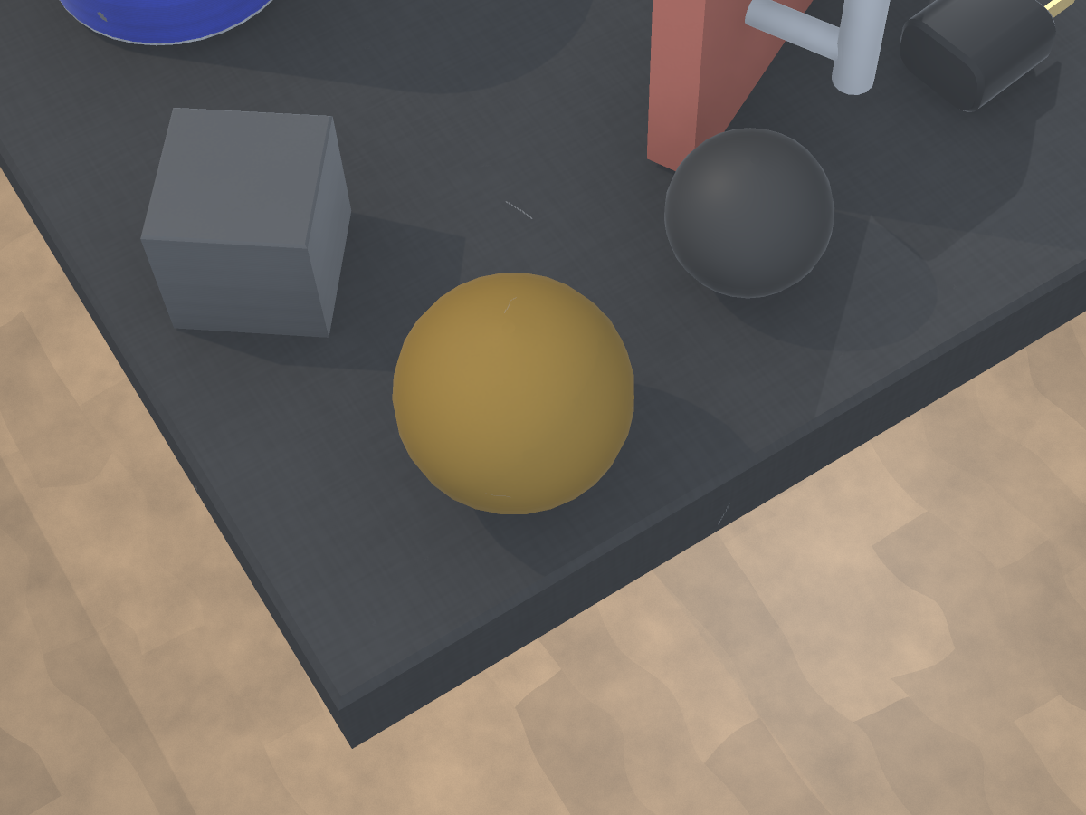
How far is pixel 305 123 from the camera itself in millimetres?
447

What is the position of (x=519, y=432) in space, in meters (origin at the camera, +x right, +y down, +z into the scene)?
(-0.005, 0.005, 0.393)

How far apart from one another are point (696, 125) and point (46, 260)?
121.5 cm

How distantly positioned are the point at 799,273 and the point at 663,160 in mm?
59

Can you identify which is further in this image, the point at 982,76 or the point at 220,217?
the point at 982,76

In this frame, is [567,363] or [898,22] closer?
[567,363]

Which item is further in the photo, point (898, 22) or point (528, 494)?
point (898, 22)

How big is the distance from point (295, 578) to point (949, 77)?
223mm

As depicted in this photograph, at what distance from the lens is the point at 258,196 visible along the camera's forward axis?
1.429 ft

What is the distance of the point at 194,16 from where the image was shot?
1.647ft

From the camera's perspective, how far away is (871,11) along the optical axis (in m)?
0.43

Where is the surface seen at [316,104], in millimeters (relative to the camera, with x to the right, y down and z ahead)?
(-64, -85, 503)

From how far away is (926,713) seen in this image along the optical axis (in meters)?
1.34

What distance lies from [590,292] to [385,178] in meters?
0.07

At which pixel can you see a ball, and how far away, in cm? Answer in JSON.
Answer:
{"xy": [513, 393], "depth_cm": 39.1}

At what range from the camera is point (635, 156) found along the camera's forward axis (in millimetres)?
490

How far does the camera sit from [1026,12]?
1.594ft

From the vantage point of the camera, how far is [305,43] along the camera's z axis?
514 mm
